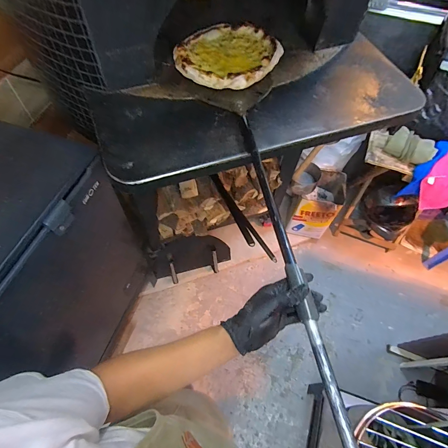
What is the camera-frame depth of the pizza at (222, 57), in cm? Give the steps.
Edges: (173, 57), (283, 54)
Real size parallel to the image plane ≈ 29.5 cm
Apparent size = √((283 − 173)² + (57 − 54)²) = 110 px
Focal length ≈ 280 px
Depth = focal length × real size ÷ apparent size = 280 × 29.5 ÷ 110 = 75.1 cm
